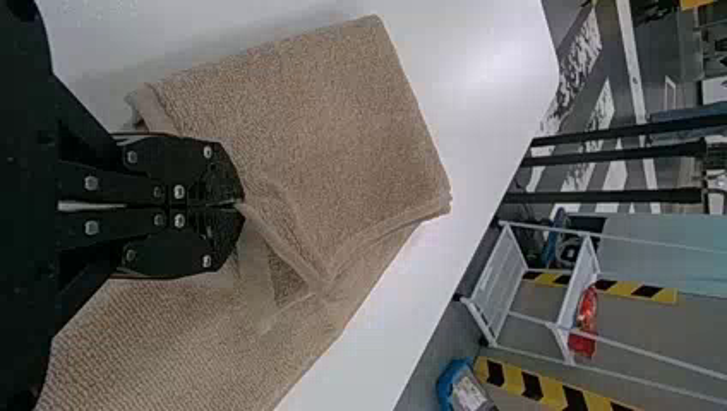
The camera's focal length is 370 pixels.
Between the surface at (582, 182) and the surface at (110, 72), which is at greater depth?
=> It would be the surface at (582, 182).
camera to the surface at (475, 232) distance pls
=> Approximately 0.43 m.
which is nearer, the surface at (576, 45) or the surface at (611, 141)
=> the surface at (576, 45)
From where this photo was taken, how far away is the surface at (342, 273)?
=> Its depth is about 0.27 m.
From this vantage point, how far off is the surface at (537, 300)?
=> Somewhere near 2.07 m.
What's the 3D distance the surface at (582, 182) to the surface at (110, 72)?
=> Around 3.57 m.
What distance separates the surface at (611, 141) from the surface at (576, 45)?
=> roughly 1.18 m
Measure the surface at (537, 300) to the surface at (475, 232), straight line.
=> About 1.90 m, straight-line.
